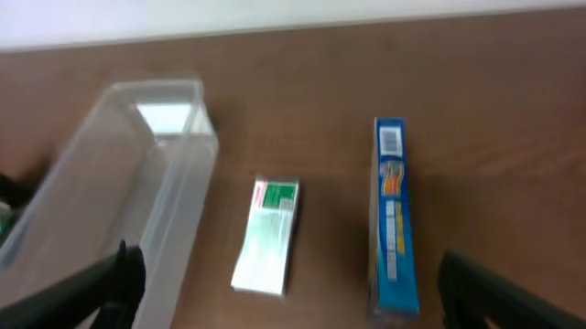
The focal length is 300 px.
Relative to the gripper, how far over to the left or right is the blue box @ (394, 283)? My estimate is 6.9 cm right.
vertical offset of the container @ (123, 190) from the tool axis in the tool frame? The gripper should go 12.1 cm down.
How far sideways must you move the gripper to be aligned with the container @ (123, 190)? Probably 21.9 cm left.
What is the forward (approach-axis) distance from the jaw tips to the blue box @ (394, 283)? Around 7.5 cm forward.
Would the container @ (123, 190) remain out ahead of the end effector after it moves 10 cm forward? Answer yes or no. Yes.
